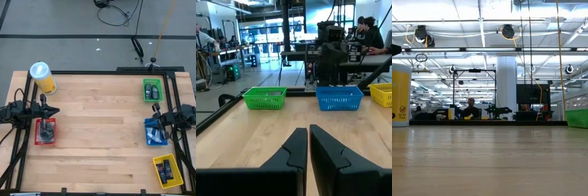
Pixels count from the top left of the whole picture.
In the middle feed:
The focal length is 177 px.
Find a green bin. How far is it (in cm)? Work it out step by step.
Location: (266, 99)
Opposite edges: (243, 98), (284, 98)
Apparent span = 284 − 243 = 41 px
Actual span ≈ 15.2 cm
Distance from the camera = focal length × actual span / apparent span = 177 × 15.2 / 41 = 65.6 cm
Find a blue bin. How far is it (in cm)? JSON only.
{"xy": [339, 99], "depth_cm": 57.5}
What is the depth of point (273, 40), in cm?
417.3
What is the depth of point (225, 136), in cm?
48.0
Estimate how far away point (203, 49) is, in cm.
359.4
